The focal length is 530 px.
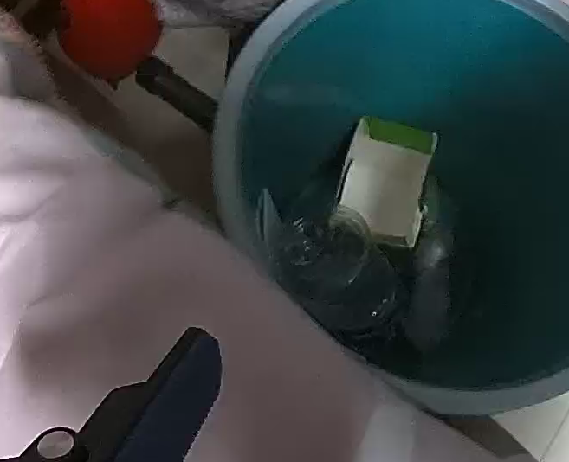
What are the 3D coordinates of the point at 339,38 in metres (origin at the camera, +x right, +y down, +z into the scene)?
(0.028, -0.107, 0.283)

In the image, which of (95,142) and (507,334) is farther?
(507,334)

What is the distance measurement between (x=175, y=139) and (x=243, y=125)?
0.49 m

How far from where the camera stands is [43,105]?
0.534 feet

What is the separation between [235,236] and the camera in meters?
0.21

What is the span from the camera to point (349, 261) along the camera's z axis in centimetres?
35.0

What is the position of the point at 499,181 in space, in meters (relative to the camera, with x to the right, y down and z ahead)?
(0.162, -0.038, 0.380)

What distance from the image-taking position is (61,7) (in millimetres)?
585

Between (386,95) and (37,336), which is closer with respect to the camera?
(37,336)

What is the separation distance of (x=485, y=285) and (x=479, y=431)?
22.4 cm

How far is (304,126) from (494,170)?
0.15m

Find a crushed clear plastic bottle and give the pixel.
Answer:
[340,267]

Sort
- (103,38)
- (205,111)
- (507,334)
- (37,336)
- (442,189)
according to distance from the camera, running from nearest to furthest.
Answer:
(37,336) → (507,334) → (442,189) → (103,38) → (205,111)

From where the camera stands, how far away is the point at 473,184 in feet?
1.34

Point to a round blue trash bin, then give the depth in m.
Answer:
(254,99), 0.243 m

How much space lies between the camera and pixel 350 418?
0.466 feet

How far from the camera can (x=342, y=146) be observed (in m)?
0.40

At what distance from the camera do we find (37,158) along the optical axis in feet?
0.48

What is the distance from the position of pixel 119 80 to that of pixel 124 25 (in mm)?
97
